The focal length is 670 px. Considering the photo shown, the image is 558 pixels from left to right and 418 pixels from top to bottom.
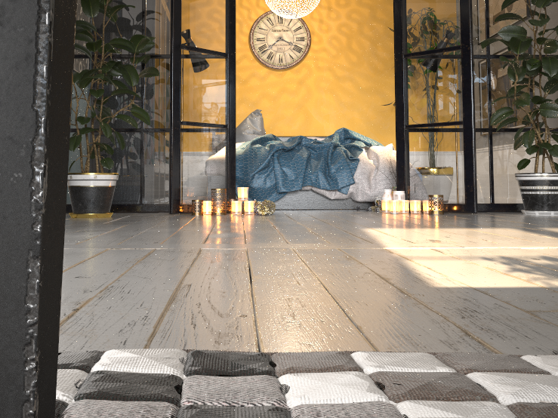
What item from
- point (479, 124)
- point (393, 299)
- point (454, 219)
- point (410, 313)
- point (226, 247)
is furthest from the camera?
point (479, 124)

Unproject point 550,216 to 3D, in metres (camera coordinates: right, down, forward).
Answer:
(1.78, 0.04, 4.54)

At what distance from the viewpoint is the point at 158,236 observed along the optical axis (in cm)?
287

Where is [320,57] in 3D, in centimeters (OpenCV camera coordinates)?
(50, -179, 781)

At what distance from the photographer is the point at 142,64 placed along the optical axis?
16.6 feet

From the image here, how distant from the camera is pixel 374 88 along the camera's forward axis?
7.86 meters

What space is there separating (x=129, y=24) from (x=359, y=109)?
352cm

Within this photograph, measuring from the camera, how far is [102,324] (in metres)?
1.08

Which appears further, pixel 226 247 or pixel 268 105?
pixel 268 105

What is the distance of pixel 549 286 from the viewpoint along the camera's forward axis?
1524 millimetres

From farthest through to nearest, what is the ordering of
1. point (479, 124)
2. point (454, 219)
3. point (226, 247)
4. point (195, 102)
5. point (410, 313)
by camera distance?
1. point (479, 124)
2. point (195, 102)
3. point (454, 219)
4. point (226, 247)
5. point (410, 313)

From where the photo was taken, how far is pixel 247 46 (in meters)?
7.75

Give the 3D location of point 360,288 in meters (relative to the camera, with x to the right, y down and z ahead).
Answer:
(0.17, 0.17, 1.47)

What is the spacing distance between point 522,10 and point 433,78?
100 cm

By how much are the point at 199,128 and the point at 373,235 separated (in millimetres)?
2281

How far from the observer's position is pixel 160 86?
5.09 m

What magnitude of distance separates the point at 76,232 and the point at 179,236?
551mm

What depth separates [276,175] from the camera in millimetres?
5528

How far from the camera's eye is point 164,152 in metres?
5.12

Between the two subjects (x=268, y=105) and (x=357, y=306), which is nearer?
(x=357, y=306)

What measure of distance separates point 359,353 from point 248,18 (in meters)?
7.34

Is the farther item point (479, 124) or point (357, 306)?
point (479, 124)

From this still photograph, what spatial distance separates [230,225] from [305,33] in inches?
185
